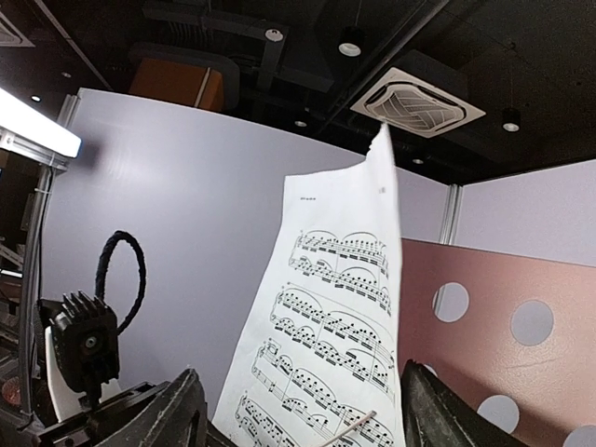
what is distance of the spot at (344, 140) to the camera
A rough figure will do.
375 centimeters
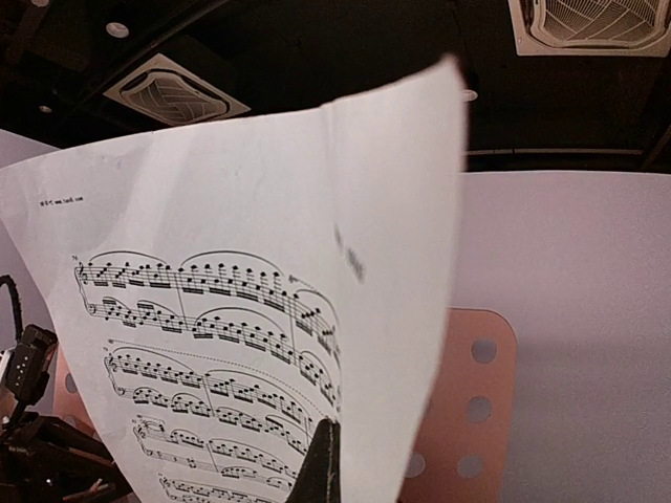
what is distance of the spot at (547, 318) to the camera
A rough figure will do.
48 centimeters
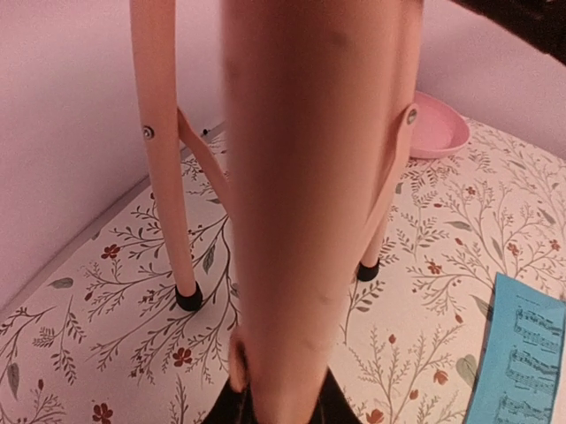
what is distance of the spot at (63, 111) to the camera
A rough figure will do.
22 centimeters
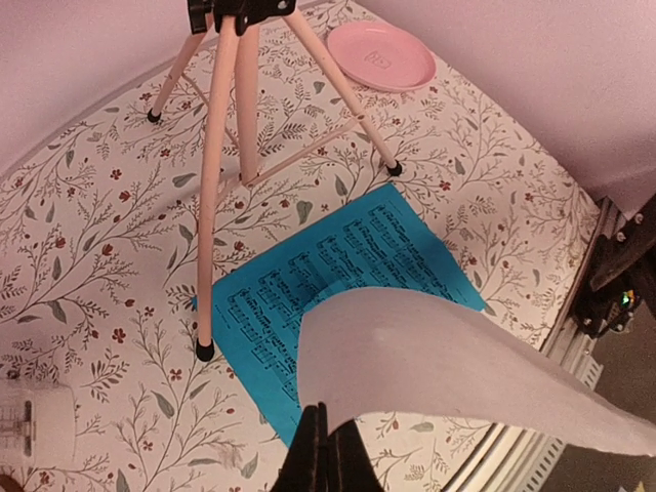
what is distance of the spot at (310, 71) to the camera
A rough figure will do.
53 centimeters
